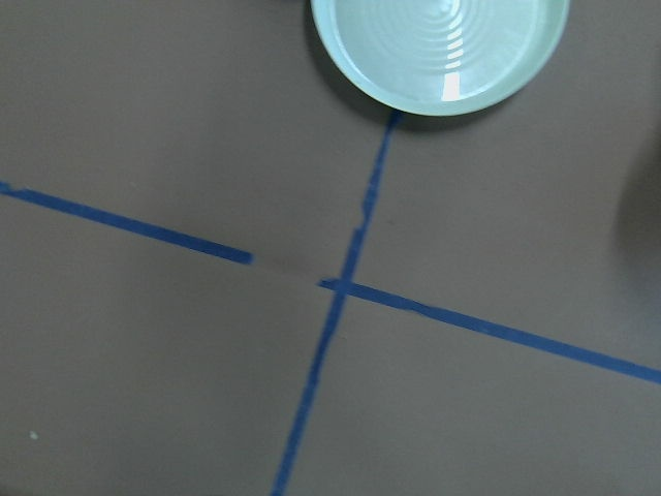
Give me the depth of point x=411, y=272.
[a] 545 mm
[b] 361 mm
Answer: b
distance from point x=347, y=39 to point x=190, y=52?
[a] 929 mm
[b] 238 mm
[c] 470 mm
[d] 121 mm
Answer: d
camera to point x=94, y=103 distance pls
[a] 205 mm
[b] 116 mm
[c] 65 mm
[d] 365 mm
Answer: d
